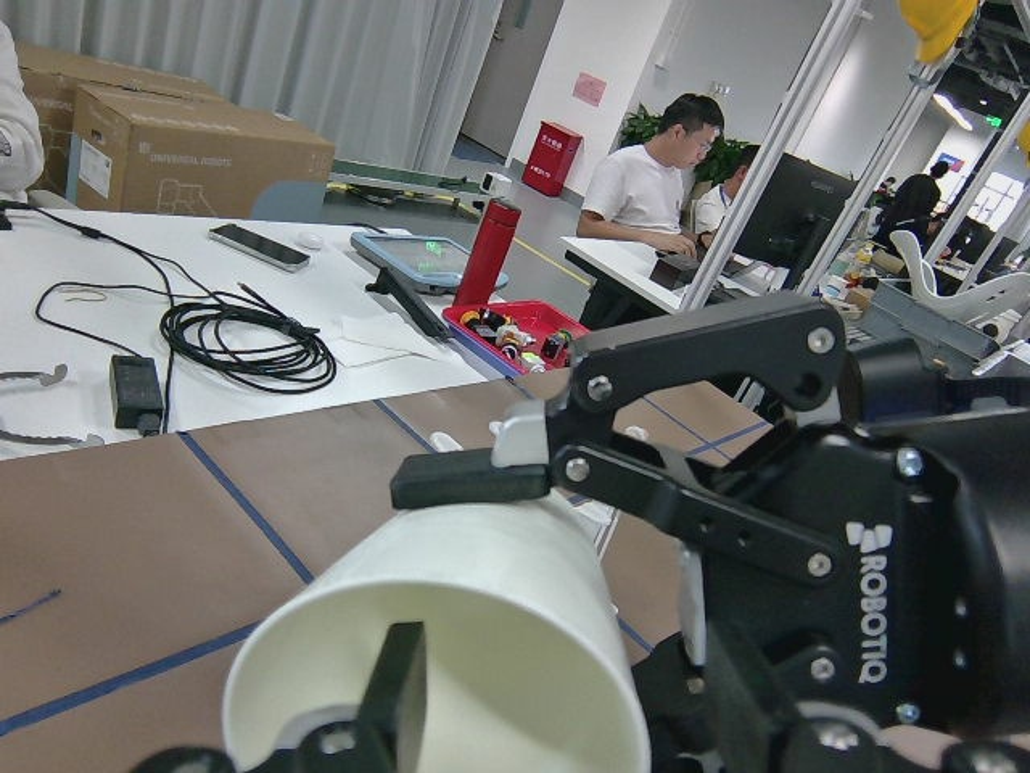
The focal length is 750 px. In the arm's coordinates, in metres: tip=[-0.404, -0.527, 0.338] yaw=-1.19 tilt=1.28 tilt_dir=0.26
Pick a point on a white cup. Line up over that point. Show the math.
White cup: pixel (531, 691)
Going straight down, the gripper lands at: (576, 657)
Error right in the image ~ -0.002 m
Error up in the image ~ 0.009 m (measured in the arm's xy plane; from this camera angle, the point appears below the landing spot)
Image right, in the arm's axes = (cos(yaw), sin(yaw)) = (cos(-1.19), sin(-1.19)) = (0.372, -0.928)
Image up, in the arm's axes = (-sin(yaw), cos(yaw)) = (0.928, 0.372)
Move = error right * image right + error up * image up = -0.002 * (0.372, -0.928) + 0.009 * (0.928, 0.372) = (0.008, 0.005) m
New position = tip + move = (-0.404, -0.527) + (0.008, 0.005) = (-0.396, -0.522) m
Length of the move = sqrt(0.008**2 + 0.005**2) = 0.009 m
Lined up before moving (within 0.02 m)? 0.009 < 0.02, so yes
